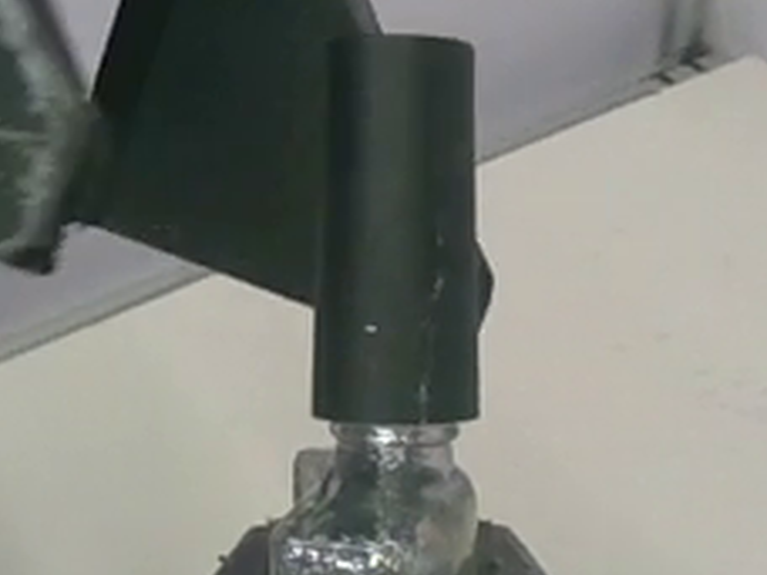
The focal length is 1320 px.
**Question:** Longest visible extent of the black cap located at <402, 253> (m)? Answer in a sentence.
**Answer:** Judging from the image, the black cap located at <402, 253> is about 0.036 metres long.

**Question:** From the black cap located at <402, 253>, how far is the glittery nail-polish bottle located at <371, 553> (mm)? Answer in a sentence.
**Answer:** The segment joining the black cap located at <402, 253> and the glittery nail-polish bottle located at <371, 553> has a length of 28 millimetres.

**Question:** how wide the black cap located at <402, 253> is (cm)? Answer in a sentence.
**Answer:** The real width of the black cap located at <402, 253> is roughly 1.4 centimetres.

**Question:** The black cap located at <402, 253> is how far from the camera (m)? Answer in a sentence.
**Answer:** The distance between the lens and the black cap located at <402, 253> is 0.123 metres.

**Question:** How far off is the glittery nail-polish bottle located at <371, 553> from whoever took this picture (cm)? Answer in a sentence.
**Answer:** The estimated depth of the glittery nail-polish bottle located at <371, 553> from the camera is 11.9 centimetres.

